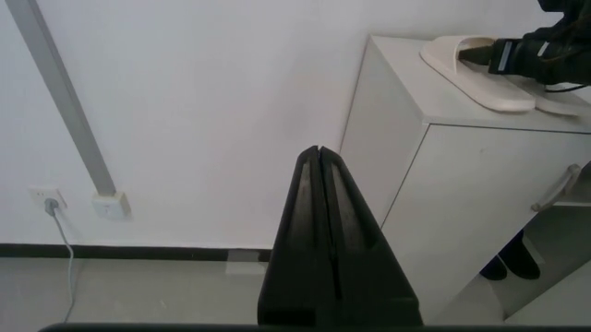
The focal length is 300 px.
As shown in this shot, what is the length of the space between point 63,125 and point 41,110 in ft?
0.10

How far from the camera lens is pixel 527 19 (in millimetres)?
399

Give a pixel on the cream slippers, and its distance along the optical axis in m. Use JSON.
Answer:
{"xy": [480, 78], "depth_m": 0.270}

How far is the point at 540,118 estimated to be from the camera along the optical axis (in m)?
0.25

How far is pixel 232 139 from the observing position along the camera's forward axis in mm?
475

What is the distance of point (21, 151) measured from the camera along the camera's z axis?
1.510 ft

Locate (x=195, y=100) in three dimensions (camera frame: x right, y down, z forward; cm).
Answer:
(-14.1, -10.1, 42.8)

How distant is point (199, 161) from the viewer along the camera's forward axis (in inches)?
19.61

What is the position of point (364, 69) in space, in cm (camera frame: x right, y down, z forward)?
(9.5, -13.3, 39.2)

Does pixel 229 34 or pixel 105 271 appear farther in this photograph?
pixel 105 271

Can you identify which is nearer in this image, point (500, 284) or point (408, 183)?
point (408, 183)

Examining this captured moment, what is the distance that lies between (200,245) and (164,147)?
262 mm

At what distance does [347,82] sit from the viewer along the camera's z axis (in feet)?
1.39

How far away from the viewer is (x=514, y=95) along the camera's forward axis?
0.823 ft

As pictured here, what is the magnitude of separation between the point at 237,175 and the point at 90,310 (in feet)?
1.34

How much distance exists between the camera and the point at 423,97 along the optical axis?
0.838ft

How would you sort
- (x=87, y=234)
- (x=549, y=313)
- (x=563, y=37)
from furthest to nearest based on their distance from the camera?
(x=87, y=234)
(x=549, y=313)
(x=563, y=37)

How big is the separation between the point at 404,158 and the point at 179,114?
32.8 centimetres
